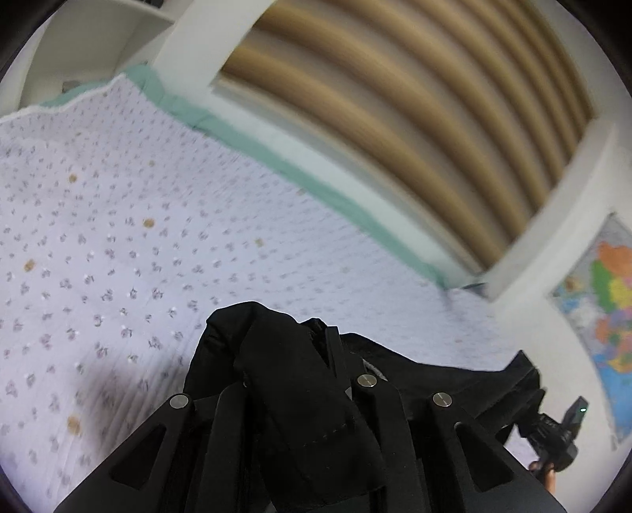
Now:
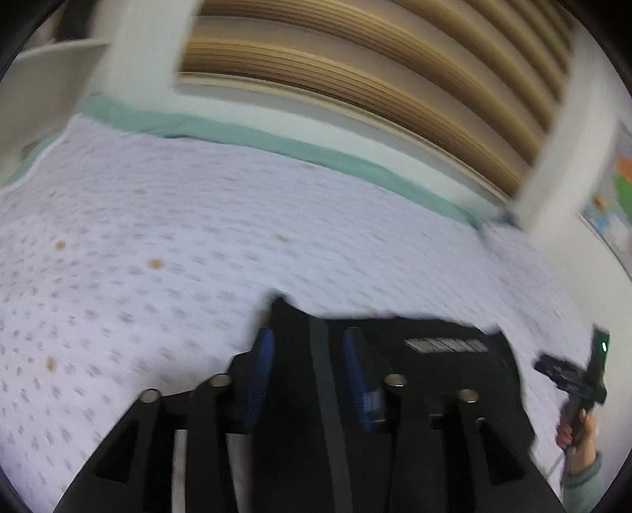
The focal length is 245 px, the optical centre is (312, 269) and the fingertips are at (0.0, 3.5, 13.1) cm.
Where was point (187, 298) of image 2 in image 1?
[165, 258]
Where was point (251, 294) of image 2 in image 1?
[219, 275]
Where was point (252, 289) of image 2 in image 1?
[222, 271]
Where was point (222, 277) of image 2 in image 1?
[199, 252]
